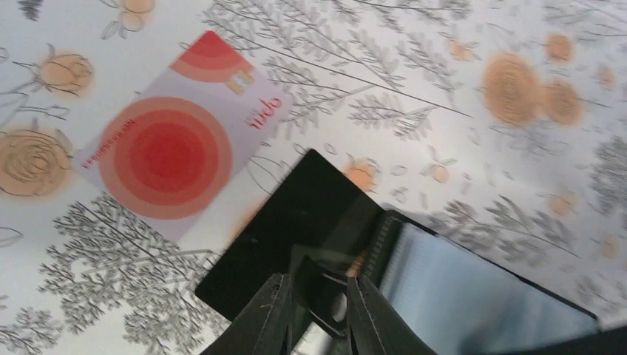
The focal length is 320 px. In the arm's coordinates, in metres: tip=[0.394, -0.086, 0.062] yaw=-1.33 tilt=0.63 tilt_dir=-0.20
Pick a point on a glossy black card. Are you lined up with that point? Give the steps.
Glossy black card: pixel (314, 220)
Where the gripper would land if it went straight down: (286, 266)
Gap right in the picture ≈ 0.014 m
Gap up in the picture ≈ 0.021 m
Picture right, in the arm's axes = (cos(yaw), sin(yaw)) = (cos(-1.33), sin(-1.33)) = (0.238, -0.971)
Picture up, in the arm's axes = (-sin(yaw), cos(yaw)) = (0.971, 0.238)
Move = gap right × picture right + gap up × picture up = 0.014 × (0.238, -0.971) + 0.021 × (0.971, 0.238) = (0.024, -0.009) m
New position = tip + move = (0.394, -0.086) + (0.024, -0.009) = (0.418, -0.095) m
Distance to move = √(0.024² + (-0.009)²) = 0.026 m
Lined up (within 0.02 m)? 0.026 ≥ 0.02, so no
